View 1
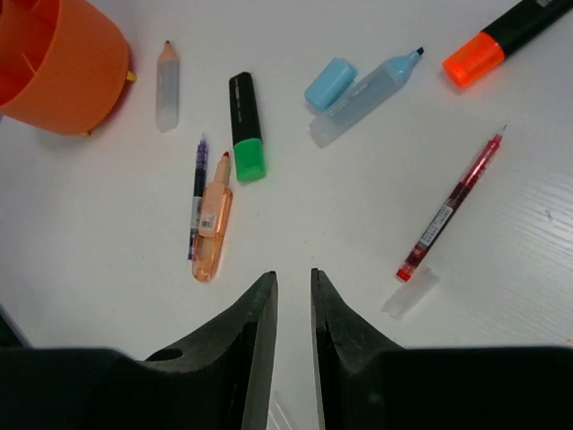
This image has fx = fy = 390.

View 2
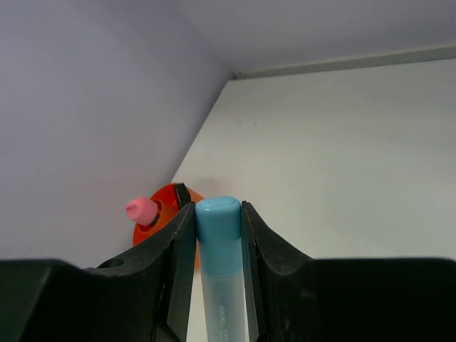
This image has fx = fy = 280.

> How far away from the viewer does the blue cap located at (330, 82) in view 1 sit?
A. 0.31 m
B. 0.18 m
A
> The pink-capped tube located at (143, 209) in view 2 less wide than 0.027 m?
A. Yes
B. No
B
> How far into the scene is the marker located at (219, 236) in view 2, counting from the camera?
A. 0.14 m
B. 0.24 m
A
